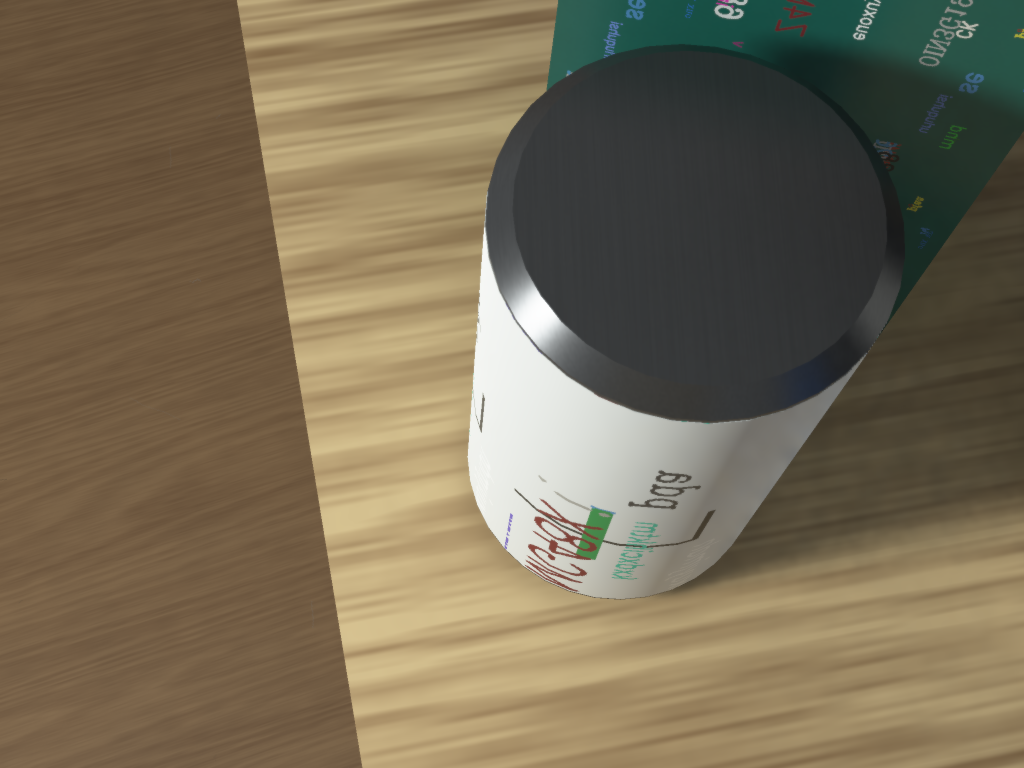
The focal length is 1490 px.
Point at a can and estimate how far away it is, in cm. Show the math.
Pixel: (668, 309)
Edges: (487, 197), (813, 428)
Span in the image = sqrt((813 - 487)^2 + (428 - 197)^2) = 400 px
True span ≈ 6.5 cm
Distance from the camera = focal length * true span / span in the image = 1490 * 6.5 / 400 = 24.2 cm
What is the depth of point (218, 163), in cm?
113.0
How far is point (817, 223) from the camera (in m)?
0.229
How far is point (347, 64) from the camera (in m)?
0.378
